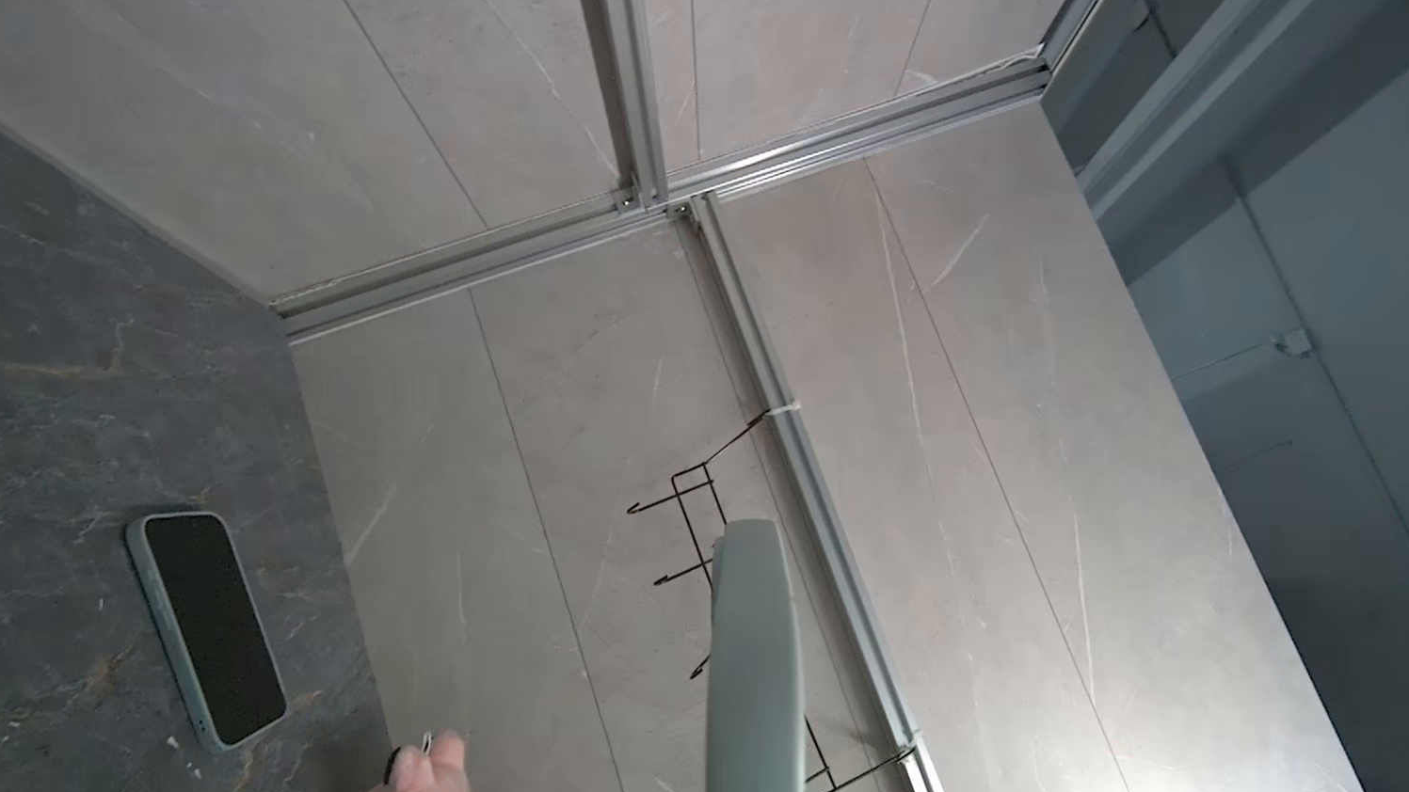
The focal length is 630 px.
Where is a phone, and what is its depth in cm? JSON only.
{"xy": [215, 641], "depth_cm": 42.3}
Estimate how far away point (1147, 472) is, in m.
0.747
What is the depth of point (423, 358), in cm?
72.1
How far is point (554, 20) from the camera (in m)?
0.515
